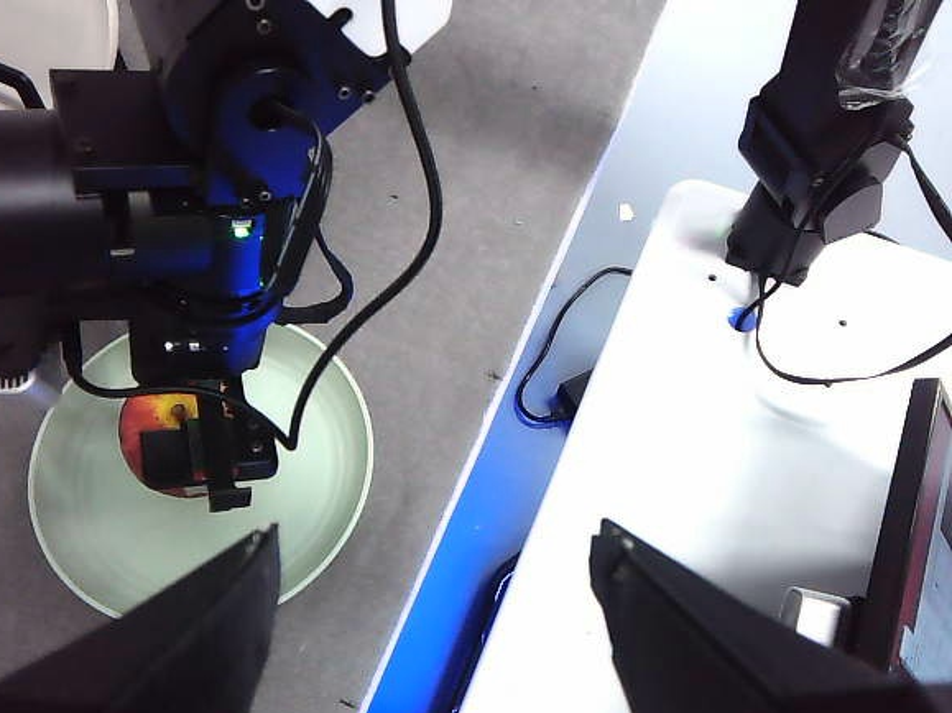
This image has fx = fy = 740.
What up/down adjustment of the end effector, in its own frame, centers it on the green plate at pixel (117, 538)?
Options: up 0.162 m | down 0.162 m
down 0.162 m
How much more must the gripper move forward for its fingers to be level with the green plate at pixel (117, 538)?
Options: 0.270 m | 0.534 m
0.270 m
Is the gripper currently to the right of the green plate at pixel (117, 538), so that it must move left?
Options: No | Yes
Yes
